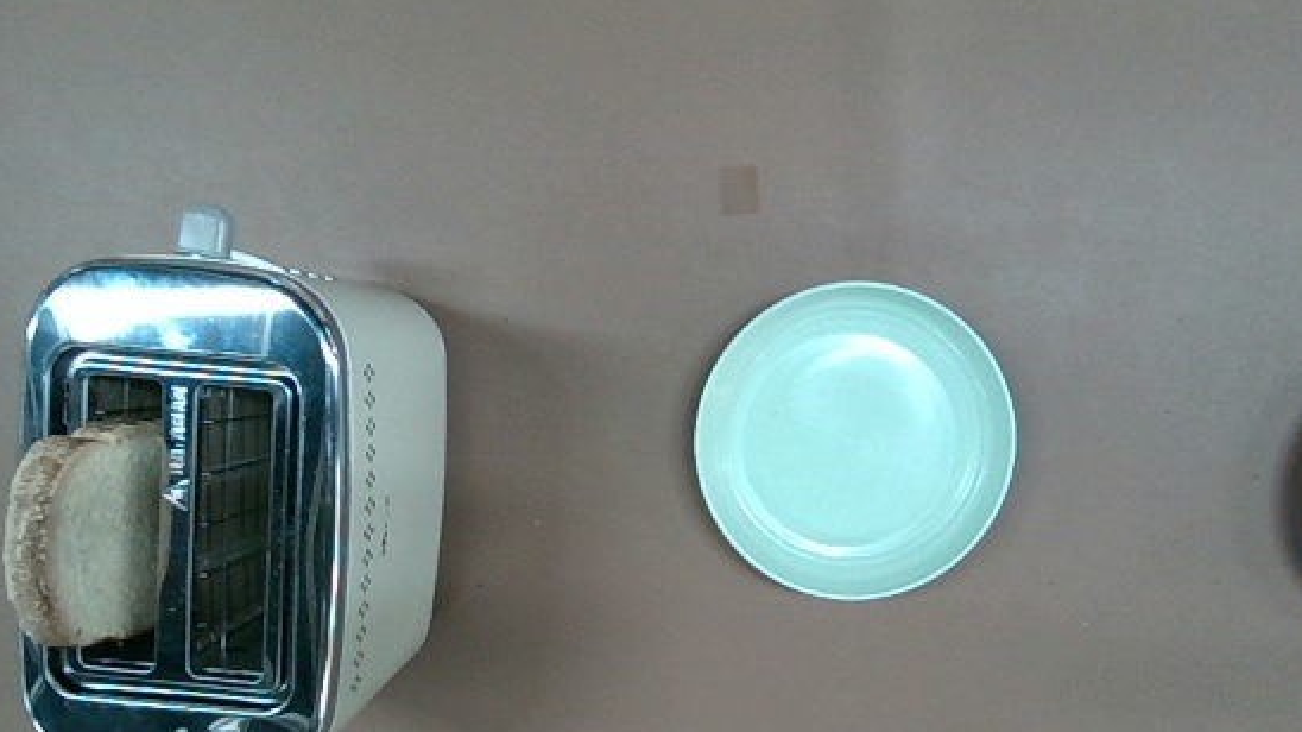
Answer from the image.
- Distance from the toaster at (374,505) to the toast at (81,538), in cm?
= 12.5
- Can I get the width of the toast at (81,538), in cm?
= 7.0
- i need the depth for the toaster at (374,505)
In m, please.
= 0.464
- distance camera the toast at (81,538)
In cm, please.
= 40.1
